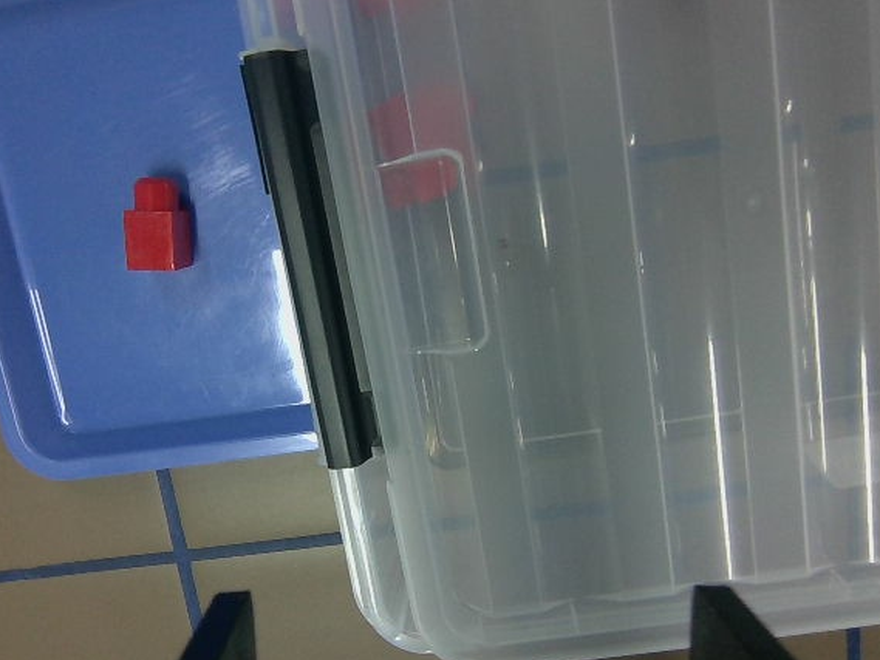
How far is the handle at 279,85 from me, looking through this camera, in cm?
28.2 centimeters, roughly.
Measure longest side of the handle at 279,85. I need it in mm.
Around 173 millimeters, longest side.
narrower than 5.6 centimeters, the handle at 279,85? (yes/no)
yes
